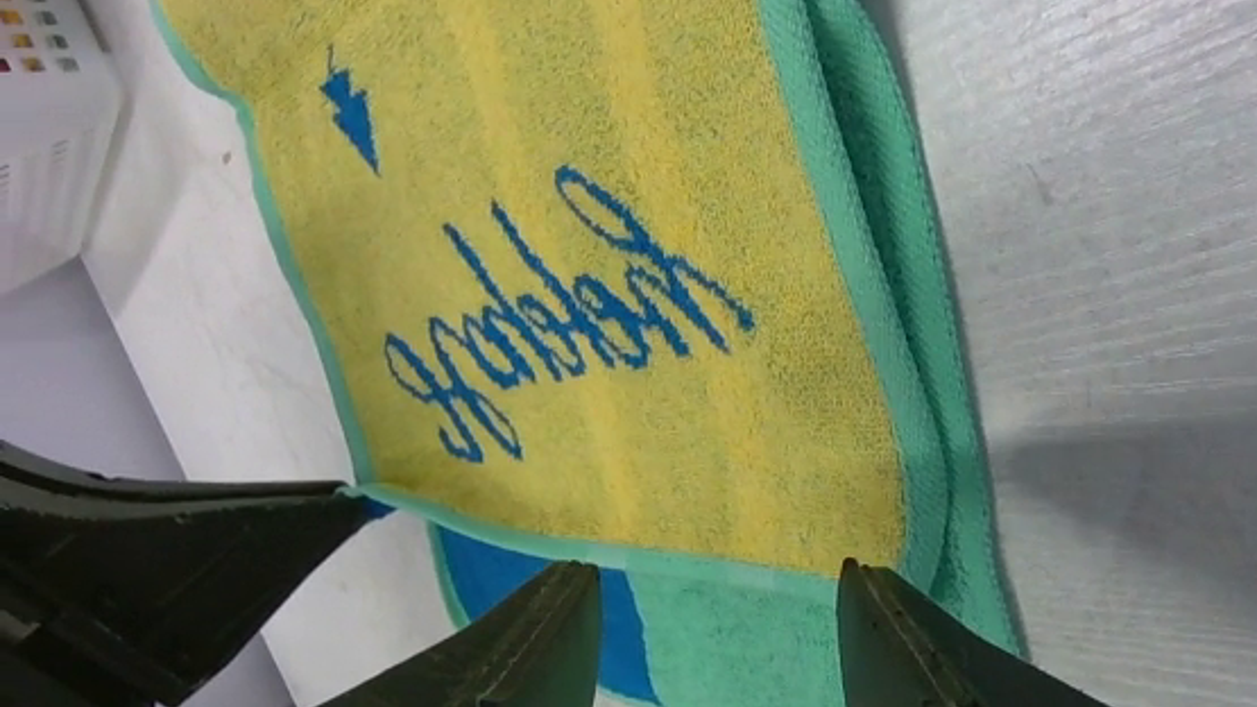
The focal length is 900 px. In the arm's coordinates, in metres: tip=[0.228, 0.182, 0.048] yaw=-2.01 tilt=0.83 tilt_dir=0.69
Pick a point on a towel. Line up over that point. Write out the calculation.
Towel: at (592, 184)
Going straight down, the gripper lands at: (861, 472)
Gap right in the image ~ -0.079 m
Gap up in the image ~ 0.043 m
Image right, in the arm's axes = (cos(yaw), sin(yaw)) = (cos(-2.01), sin(-2.01)) = (-0.425, -0.905)
Image up, in the arm's axes = (-sin(yaw), cos(yaw)) = (0.905, -0.425)
Move = gap right * image right + gap up * image up = -0.079 * (-0.425, -0.905) + 0.043 * (0.905, -0.425) = (0.072, 0.053) m
New position = tip + move = (0.228, 0.182) + (0.072, 0.053) = (0.300, 0.235) m
Length of the move = sqrt(0.072**2 + 0.053**2) = 0.089 m
Lined up to begin with (within 0.02 m)? 0.089 >= 0.02, so no
